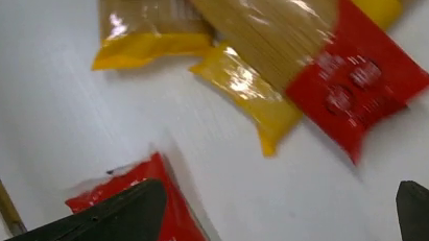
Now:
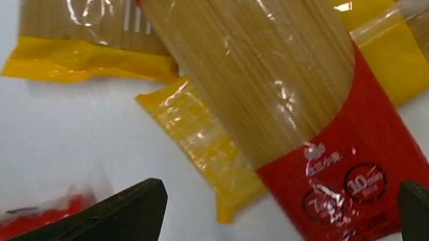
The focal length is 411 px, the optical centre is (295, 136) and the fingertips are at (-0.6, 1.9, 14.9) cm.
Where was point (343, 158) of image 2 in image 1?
[346, 60]
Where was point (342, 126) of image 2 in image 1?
[339, 39]
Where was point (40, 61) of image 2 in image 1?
[118, 55]
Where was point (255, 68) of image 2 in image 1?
[270, 13]
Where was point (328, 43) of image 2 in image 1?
out of view
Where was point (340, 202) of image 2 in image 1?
[352, 95]
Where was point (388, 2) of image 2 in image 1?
out of view
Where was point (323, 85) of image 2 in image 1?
[319, 15]
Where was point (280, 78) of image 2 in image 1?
[289, 17]
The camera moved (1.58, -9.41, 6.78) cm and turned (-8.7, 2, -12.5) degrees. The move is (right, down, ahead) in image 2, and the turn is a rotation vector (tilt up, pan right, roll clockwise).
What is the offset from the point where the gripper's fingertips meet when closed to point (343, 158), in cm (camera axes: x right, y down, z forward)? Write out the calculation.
Match in image 1: (346, 60)
Lens distortion: small
With the camera's turn undone = (346, 60) rotated by (8.7, -2, 12.5) degrees = (356, 6)
Disparity in y = 6 - 158 = -152 px
Pixels from centre = 6 - 136 = -130 px
Depth = (focal length * move down - pixels from centre * move ahead) / disparity = (411 * (-9.41) - (-130) * 6.78) / (-152) = (-3867.51 - (-881.4)) / (-152) = -2986.11 / (-152) = 19.6 cm
Right of the camera = (x - centre x) * depth / focal length = (343 - 295) * 19.6 / 411 = 2.3 cm
Down from the camera = (y - centre y) * depth / focal length = (158 - 136) * 19.6 / 411 = 1.0 cm
Offset = (right, down, depth) - fingertips = (2.3, 1.0, 19.6) - (-0.6, 1.9, 14.9) = (2.9, -0.9, 4.7) cm
Is that point where the fingertips would close? no
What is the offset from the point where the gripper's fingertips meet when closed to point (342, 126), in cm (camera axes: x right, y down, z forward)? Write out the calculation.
Match in image 1: (339, 39)
Lens distortion: small
With the camera's turn undone = (339, 39) rotated by (8.7, -2, 12.5) degrees = (354, -18)
Disparity in y = -18 - 126 = -144 px
Pixels from centre = -18 - 136 = -154 px
Depth = (focal length * move down - pixels from centre * move ahead) / disparity = (411 * (-9.41) - (-154) * 6.78) / (-144) = (-3867.51 - (-1044.12)) / (-144) = -2823.39 / (-144) = 19.6 cm
Right of the camera = (x - centre x) * depth / focal length = (342 - 295) * 19.6 / 411 = 2.2 cm
Down from the camera = (y - centre y) * depth / focal length = (126 - 136) * 19.6 / 411 = -0.5 cm
Offset = (right, down, depth) - fingertips = (2.2, -0.5, 19.6) - (-0.6, 1.9, 14.9) = (2.8, -2.4, 4.7) cm
Is that point where the fingertips would close? no
